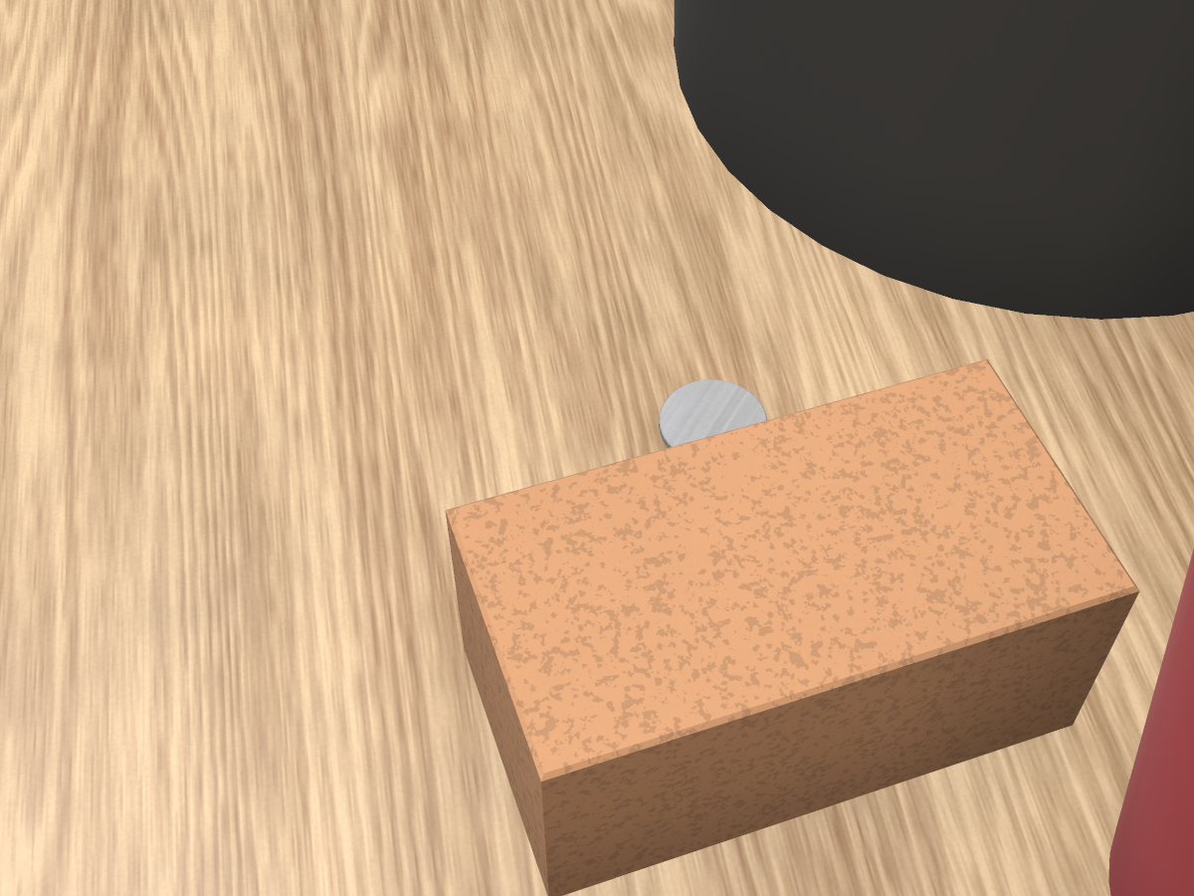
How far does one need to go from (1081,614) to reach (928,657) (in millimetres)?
28

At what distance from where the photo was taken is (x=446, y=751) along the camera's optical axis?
296mm

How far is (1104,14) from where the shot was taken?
296 millimetres

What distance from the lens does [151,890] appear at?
0.28 metres

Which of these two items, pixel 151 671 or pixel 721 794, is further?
pixel 151 671

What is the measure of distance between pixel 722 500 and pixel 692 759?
0.149 feet

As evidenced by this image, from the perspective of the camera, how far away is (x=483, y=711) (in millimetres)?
301

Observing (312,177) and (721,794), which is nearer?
(721,794)

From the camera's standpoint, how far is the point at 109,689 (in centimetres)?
30.4

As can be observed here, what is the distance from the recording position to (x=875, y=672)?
9.89 inches

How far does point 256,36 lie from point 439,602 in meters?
0.19

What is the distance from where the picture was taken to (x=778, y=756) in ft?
0.86

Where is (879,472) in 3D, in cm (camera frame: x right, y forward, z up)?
(4.9, 27.5, -0.4)

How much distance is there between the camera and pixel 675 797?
262mm

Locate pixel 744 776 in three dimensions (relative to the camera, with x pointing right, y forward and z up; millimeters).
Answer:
(25, 264, -55)

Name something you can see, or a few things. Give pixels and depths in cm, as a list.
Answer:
- coin [706, 411]: 34.3 cm

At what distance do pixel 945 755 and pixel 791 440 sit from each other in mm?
65
